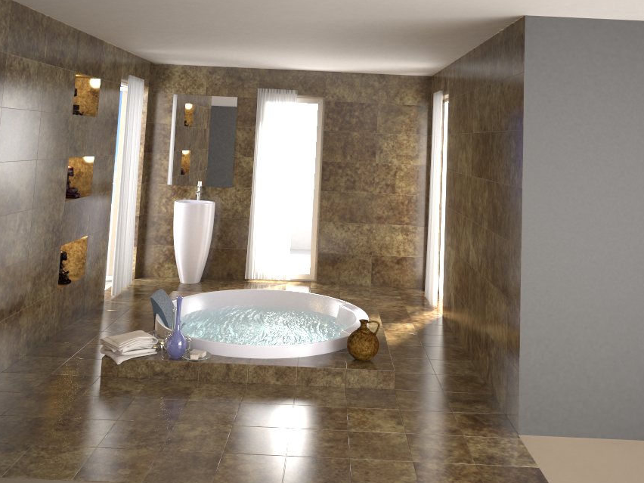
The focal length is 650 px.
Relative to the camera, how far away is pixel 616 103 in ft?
12.8

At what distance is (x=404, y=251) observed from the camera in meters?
7.93

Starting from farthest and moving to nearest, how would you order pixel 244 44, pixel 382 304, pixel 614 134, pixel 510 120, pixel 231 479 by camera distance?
pixel 382 304
pixel 244 44
pixel 510 120
pixel 614 134
pixel 231 479

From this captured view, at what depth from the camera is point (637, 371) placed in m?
4.15

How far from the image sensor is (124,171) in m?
6.81

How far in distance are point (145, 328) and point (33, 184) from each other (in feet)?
4.74

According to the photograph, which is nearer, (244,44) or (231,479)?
(231,479)

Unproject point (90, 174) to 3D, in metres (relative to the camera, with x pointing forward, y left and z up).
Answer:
(6.05, 2.12, 0.60)

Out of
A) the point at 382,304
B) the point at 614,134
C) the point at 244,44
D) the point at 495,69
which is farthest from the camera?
the point at 382,304

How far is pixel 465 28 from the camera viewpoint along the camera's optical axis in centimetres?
437

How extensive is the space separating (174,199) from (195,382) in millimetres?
3501

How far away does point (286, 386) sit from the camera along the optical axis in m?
4.80

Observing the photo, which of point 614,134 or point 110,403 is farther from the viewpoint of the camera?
point 110,403

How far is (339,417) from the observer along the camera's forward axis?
4.34 meters

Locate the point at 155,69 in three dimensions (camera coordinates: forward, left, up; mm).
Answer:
(7648, 2011, 2030)

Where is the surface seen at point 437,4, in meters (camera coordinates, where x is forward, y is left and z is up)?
(3.64, -0.68, 1.37)

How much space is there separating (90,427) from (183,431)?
524 mm

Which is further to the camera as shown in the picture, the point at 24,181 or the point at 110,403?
the point at 24,181

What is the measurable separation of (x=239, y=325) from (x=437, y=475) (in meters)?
2.55

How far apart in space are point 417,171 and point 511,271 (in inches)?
144

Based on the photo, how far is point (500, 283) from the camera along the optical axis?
14.9 ft

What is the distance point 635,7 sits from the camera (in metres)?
3.47

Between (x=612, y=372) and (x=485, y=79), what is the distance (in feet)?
7.07
